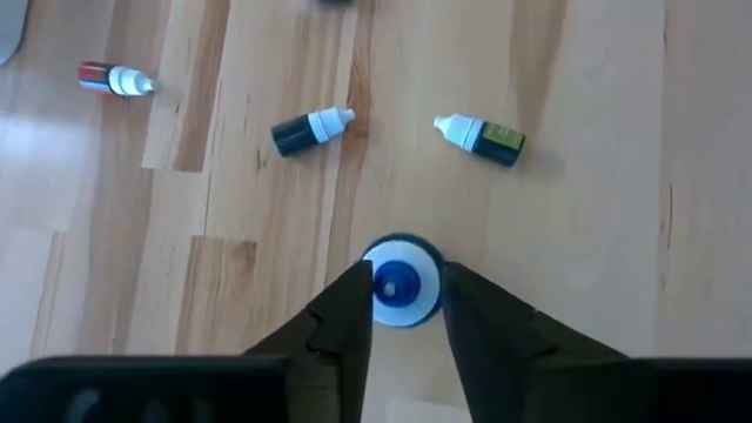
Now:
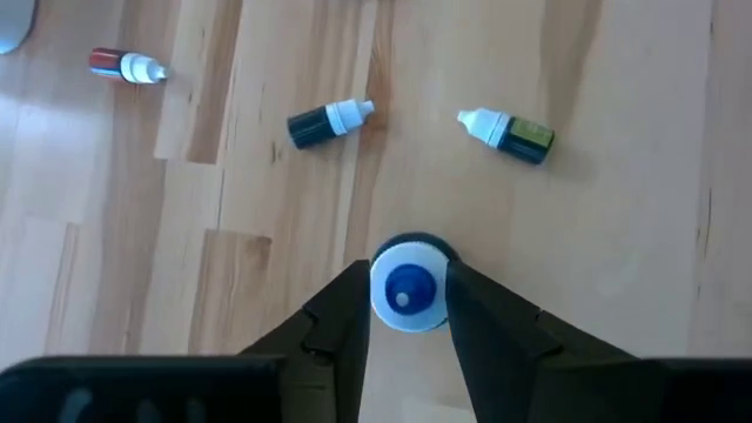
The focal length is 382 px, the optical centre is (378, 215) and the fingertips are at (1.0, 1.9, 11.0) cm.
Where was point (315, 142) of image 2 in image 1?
[299, 150]
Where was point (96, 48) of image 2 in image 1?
[85, 62]
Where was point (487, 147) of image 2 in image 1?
[462, 151]
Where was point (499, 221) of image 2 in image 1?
[476, 220]
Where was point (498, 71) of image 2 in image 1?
[471, 78]
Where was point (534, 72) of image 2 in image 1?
[504, 79]
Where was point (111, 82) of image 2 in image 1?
[99, 95]
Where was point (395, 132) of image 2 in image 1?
[375, 138]
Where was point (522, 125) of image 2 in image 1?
[494, 129]
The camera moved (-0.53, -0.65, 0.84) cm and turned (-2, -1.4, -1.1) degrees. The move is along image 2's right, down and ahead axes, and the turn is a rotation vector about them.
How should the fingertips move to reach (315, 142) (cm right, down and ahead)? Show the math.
Match in image 1: (299, 150)
Lens distortion: small
With the camera's turn undone = (299, 150) rotated by (2, 1.4, 1.1) degrees = (310, 135)
Shift in y = 135 - 142 = -7 px, too small to triangulate
Depth by eye: about 21.6 cm
Right of the camera = (x - centre x) * depth / focal length = (315 - 378) * 21.6 / 382 = -3.6 cm
Down from the camera = (y - centre y) * depth / focal length = (142 - 215) * 21.6 / 382 = -4.1 cm
From the fingertips = (right, down, depth) - fingertips = (-3.6, -4.1, 21.6) - (1.0, 1.9, 11.0) = (-4.6, -6.0, 10.6) cm
Between the fingers? no
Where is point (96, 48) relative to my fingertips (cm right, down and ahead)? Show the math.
Match in image 1: (85, 62)
Lens distortion: small
With the camera's turn undone = (85, 62) rotated by (2, 1.4, 1.1) degrees = (98, 44)
Shift in y = 44 - 48 = -4 px, too small to triangulate
Depth by eye: about 23.7 cm
Right of the camera: about -17.8 cm
Down from the camera: about -10.5 cm
From the fingertips = (right, down, depth) - fingertips = (-17.8, -10.5, 23.7) - (1.0, 1.9, 11.0) = (-18.8, -12.4, 12.7) cm
Between the fingers? no
